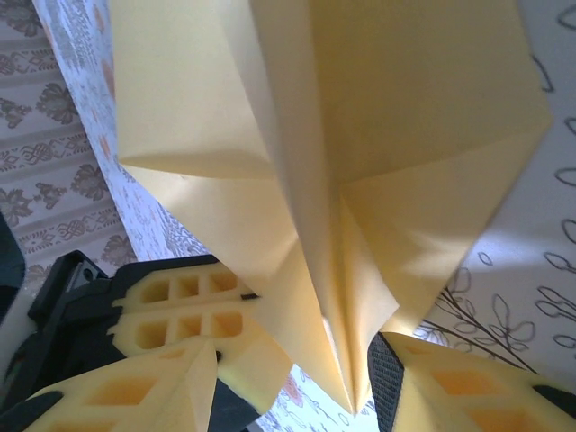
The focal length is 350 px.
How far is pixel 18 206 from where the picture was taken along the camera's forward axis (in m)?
0.585

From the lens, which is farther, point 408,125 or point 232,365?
point 232,365

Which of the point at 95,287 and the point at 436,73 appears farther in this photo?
the point at 95,287

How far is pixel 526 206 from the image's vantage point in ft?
0.207

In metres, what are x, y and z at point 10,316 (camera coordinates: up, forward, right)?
(-0.035, 0.122, -0.099)

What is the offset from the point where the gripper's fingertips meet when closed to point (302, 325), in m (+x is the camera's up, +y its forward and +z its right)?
(0.005, 0.006, 0.002)

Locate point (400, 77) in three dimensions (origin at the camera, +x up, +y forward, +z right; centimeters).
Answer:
(2.8, 7.1, 2.2)

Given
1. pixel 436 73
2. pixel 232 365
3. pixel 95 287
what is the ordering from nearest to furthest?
1. pixel 436 73
2. pixel 232 365
3. pixel 95 287

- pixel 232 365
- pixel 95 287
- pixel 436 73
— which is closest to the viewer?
pixel 436 73

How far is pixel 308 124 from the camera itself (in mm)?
82

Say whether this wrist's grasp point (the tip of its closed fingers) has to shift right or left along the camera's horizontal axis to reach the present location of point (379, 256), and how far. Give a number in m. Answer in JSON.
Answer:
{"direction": "right", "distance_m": 0.021}

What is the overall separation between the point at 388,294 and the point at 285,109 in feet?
0.165

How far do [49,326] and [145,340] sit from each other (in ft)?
0.118

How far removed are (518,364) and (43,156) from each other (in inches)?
28.30

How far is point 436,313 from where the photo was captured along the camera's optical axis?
0.296 ft

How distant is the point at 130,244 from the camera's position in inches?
27.55

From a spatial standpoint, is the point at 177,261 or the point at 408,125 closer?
the point at 408,125

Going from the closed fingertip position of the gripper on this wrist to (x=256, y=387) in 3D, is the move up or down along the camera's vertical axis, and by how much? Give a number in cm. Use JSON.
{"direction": "down", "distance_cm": 1.9}

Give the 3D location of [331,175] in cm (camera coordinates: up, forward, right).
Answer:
(1.0, 8.9, 1.0)

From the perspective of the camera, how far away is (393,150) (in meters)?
0.077

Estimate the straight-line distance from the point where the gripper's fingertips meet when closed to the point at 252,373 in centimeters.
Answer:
2.4

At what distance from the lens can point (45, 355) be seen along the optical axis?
0.108 m

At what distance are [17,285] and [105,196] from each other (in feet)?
2.008

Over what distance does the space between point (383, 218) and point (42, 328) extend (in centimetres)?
13.2

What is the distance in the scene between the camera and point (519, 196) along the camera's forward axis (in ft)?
0.207

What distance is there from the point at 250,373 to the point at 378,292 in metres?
0.049

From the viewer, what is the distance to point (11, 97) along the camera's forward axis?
1.851 ft
